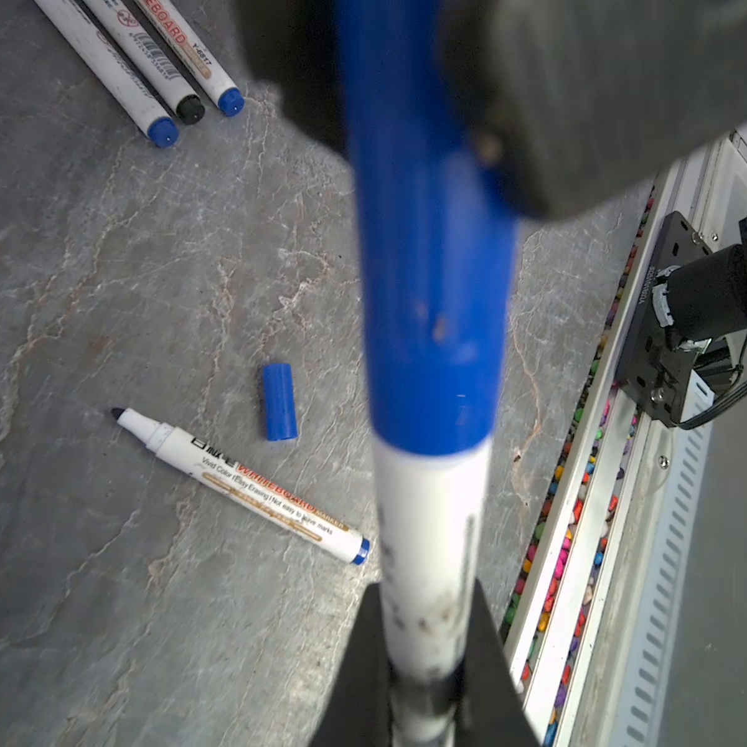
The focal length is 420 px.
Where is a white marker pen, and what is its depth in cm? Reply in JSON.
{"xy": [203, 462], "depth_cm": 17.8}
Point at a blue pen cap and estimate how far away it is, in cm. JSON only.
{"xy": [278, 371], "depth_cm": 20.1}
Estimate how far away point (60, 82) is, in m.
0.192
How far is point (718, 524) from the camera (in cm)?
35.3
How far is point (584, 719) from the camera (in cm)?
25.6
